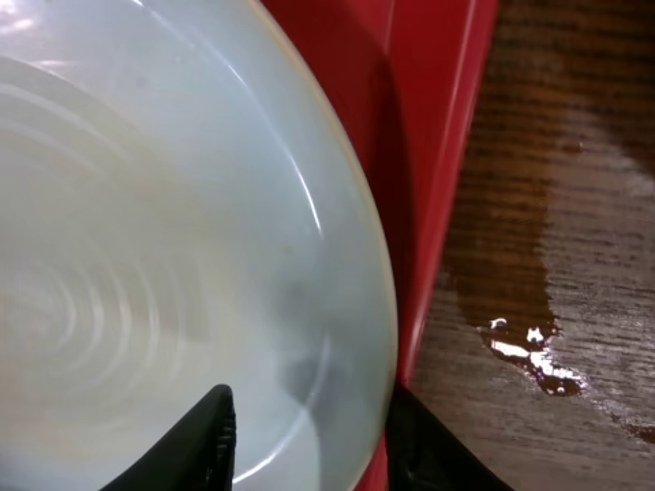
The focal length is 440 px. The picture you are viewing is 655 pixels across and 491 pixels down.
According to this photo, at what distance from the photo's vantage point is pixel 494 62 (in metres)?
0.085

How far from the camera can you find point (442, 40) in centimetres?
8.2

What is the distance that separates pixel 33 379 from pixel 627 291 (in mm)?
153

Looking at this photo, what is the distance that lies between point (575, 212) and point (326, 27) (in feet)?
0.211

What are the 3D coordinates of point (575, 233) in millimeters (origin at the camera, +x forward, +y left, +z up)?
(98, -54, 3)

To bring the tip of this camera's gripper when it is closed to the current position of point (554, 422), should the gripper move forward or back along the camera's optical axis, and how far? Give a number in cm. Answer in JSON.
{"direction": "forward", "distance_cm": 2.4}

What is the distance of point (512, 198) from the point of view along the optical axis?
3.77 inches

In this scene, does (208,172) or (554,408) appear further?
(554,408)

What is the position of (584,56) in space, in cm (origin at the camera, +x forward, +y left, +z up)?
(8.4, -4.8, 3.6)

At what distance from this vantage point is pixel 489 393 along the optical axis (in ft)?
0.383

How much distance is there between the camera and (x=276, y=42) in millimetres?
83

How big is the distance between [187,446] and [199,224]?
4.9 cm

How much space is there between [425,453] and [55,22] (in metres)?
0.100

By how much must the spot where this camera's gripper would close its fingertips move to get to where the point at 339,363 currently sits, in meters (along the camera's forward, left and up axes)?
(0.012, -0.007, 0.006)

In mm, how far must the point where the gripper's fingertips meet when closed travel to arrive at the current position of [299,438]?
31

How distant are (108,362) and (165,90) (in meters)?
0.072

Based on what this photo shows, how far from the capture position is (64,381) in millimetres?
118

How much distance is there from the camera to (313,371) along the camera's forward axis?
11.0cm

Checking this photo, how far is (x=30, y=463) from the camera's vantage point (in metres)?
0.131

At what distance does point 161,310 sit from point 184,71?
0.186 ft

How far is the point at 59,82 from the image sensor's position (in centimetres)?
8.7

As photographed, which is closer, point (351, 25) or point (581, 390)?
point (351, 25)

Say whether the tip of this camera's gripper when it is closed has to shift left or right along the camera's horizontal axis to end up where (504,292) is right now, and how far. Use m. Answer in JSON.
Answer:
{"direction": "right", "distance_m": 0.045}

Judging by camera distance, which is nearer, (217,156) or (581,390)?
(217,156)

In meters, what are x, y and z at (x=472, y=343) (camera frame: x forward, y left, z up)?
(0.111, -0.036, -0.024)
